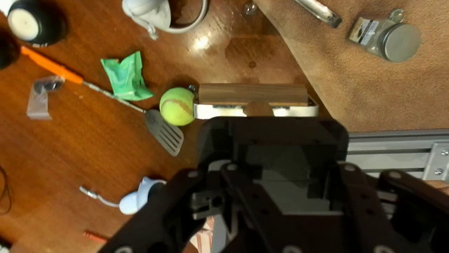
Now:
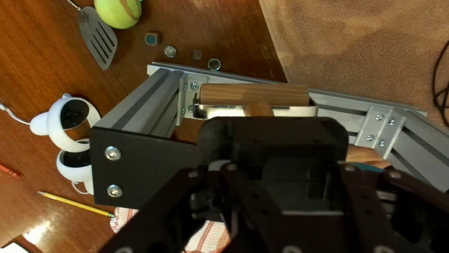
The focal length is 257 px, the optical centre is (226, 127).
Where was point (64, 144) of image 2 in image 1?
hidden
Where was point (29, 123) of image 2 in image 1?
[118, 204]
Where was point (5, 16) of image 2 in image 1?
[87, 128]
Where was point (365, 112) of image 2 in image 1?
[429, 149]
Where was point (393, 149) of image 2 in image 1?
out of view
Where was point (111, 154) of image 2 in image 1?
out of view
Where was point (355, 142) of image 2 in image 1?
[423, 177]
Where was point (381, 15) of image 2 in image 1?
[430, 56]
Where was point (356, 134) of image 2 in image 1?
[423, 169]
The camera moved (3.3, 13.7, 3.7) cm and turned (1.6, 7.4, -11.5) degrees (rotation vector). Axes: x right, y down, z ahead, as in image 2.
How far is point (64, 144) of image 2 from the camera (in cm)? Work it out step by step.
In image 1: hidden, so can't triangulate
Depth by eye ~ 42.0 cm
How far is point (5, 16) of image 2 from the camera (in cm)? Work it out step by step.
In image 1: (87, 128)
Lens distortion: small
Without the rotation = (87, 128) rotated by (-1.6, -7.4, 11.5) degrees = (43, 102)
Disparity in y = 102 - 16 = 86 px
Pixels from centre = 102 - 127 = -25 px
Depth = (focal length * move down - pixels from centre * move ahead) / disparity = (257 * 13.7 - (-25) * 3.7) / 86 = (3520.9 - (-92.5)) / 86 = 3613.4 / 86 = 42.0 cm
